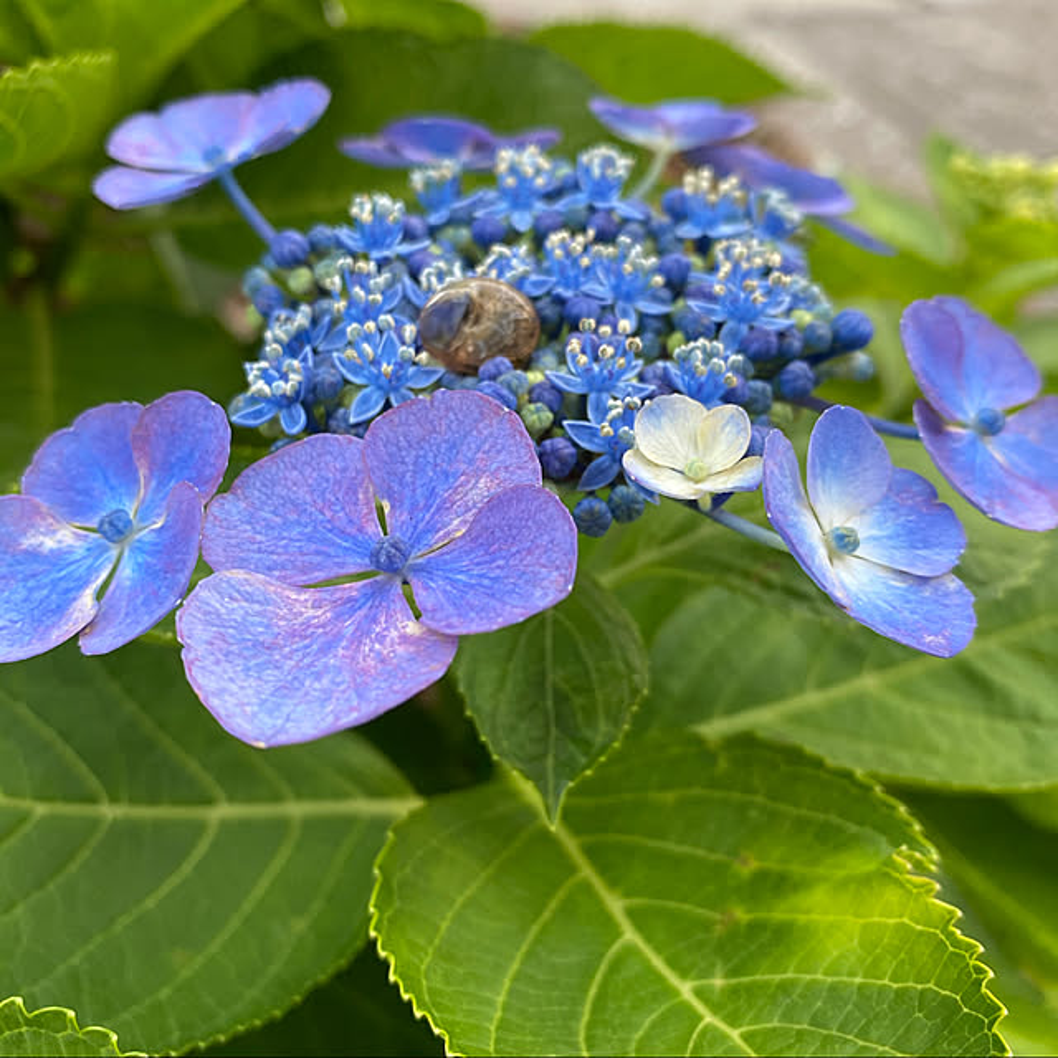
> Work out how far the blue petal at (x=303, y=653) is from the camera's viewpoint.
It's roughly 16.7 cm from the lens.
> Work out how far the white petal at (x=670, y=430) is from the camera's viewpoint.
It's roughly 17.8 cm from the lens.
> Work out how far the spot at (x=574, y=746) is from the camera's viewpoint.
It's roughly 19.2 cm from the lens.
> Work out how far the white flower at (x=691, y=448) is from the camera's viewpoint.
It's roughly 17.9 cm from the lens.
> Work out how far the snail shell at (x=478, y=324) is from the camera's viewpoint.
It's roughly 18.7 cm from the lens.
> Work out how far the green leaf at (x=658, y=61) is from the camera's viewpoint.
It's roughly 31.2 cm from the lens.
